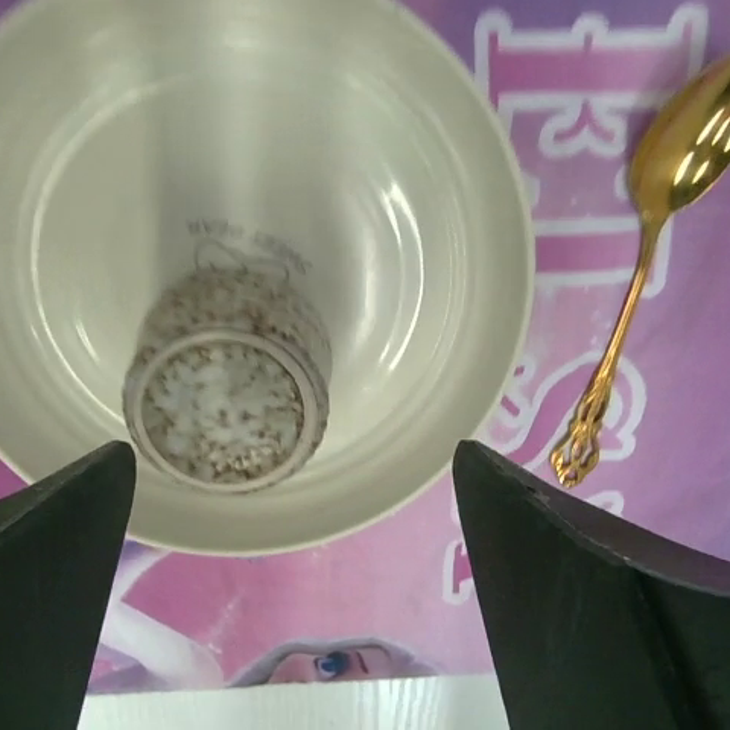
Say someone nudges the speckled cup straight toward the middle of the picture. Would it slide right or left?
Right.

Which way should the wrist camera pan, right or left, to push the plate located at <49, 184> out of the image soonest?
Right.

